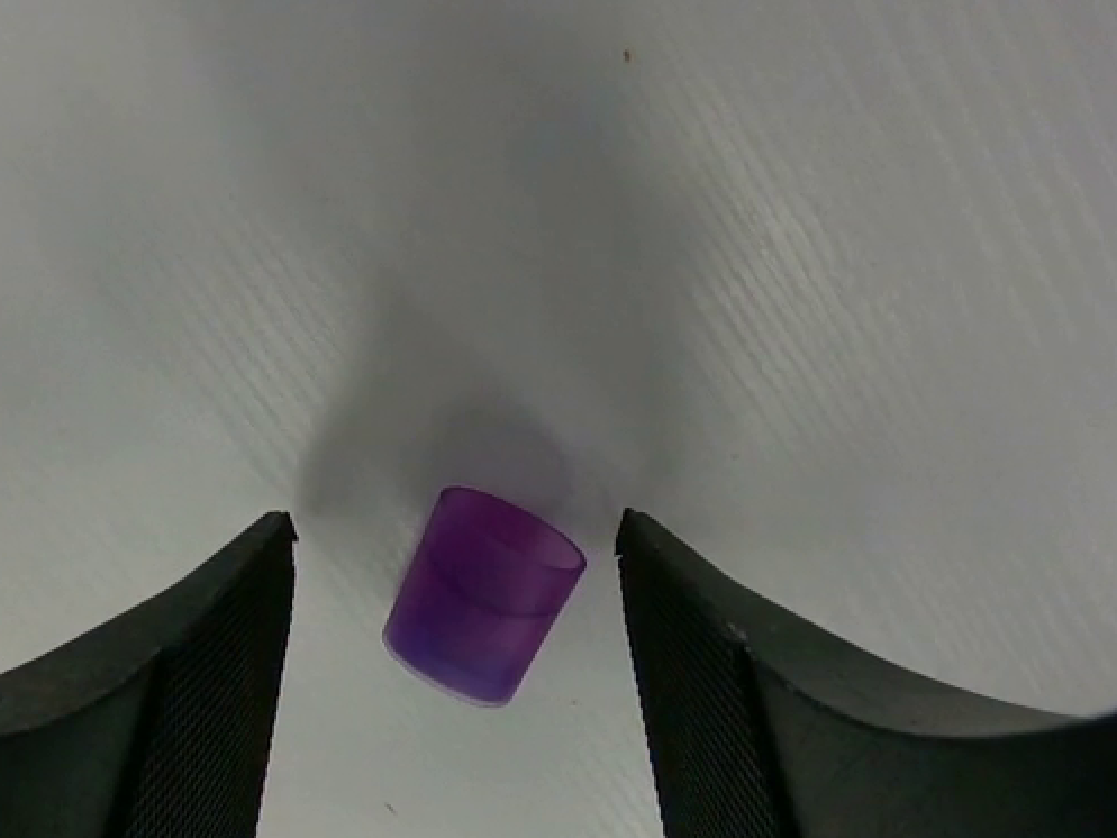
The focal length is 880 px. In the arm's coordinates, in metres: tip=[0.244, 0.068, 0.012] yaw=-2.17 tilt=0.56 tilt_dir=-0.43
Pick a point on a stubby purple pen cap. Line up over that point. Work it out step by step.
Stubby purple pen cap: pixel (493, 576)
Spot straight below the gripper: (453, 534)
Gap right in the picture: about 0.007 m
Gap up in the picture: about -0.005 m
Picture right, in the arm's axes = (cos(yaw), sin(yaw)) = (cos(-2.17), sin(-2.17)) = (-0.564, -0.826)
Picture up, in the arm's axes = (-sin(yaw), cos(yaw)) = (0.826, -0.564)
Move = gap right * picture right + gap up * picture up = 0.007 * (-0.564, -0.826) + (-0.005) * (0.826, -0.564) = (-0.008, -0.003) m
New position = tip + move = (0.244, 0.068) + (-0.008, -0.003) = (0.236, 0.065) m
Distance to move = sqrt((-0.008)^2 + (-0.003)^2) = 0.009 m
Lined up before moving (within 0.02 m)? 0.009 < 0.02, so yes
